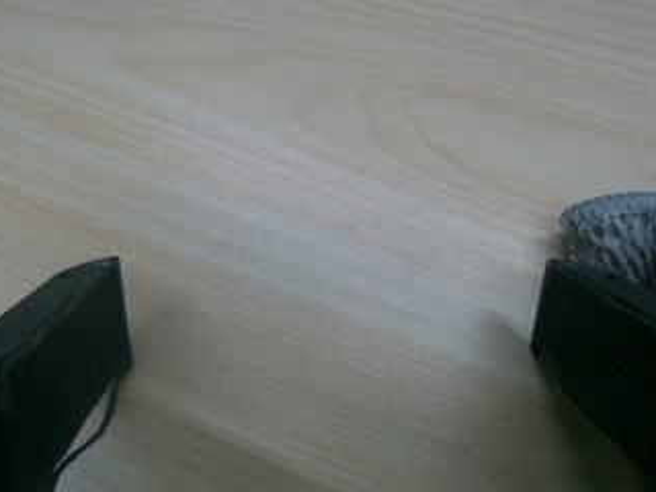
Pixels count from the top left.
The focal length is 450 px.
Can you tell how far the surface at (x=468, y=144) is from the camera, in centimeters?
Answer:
about 13.0 cm
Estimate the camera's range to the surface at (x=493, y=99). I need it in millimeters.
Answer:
about 139 mm
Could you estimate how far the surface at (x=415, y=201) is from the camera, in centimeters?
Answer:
about 11.9 cm
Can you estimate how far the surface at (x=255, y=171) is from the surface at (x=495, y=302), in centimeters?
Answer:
about 6.9 cm
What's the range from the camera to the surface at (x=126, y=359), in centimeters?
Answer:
about 9.3 cm
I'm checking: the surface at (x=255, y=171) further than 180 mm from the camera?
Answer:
no
